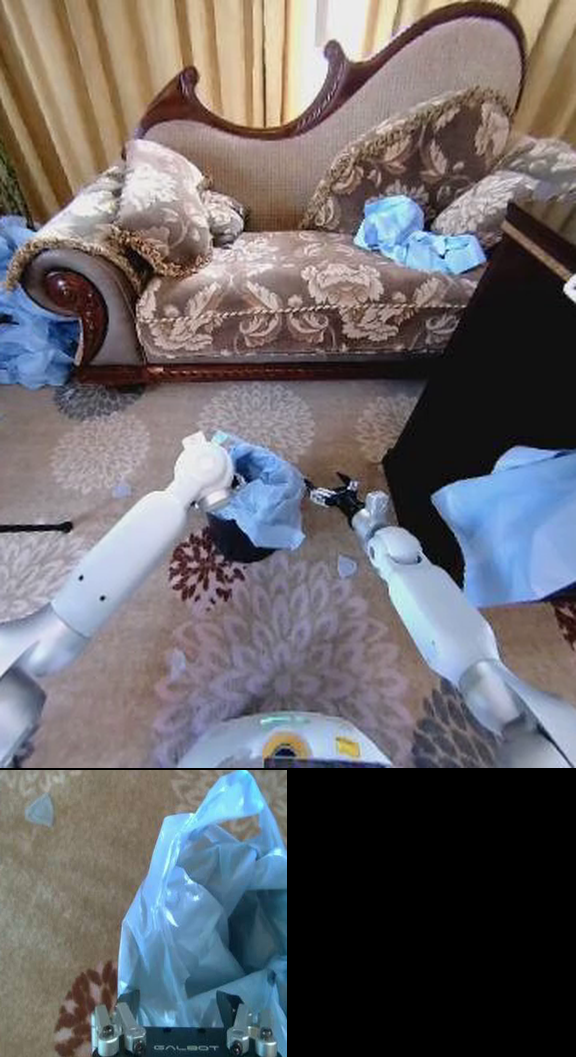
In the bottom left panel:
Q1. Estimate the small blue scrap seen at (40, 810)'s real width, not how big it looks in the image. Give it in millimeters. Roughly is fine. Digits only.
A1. 59

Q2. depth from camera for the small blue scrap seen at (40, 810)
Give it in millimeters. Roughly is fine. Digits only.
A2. 493

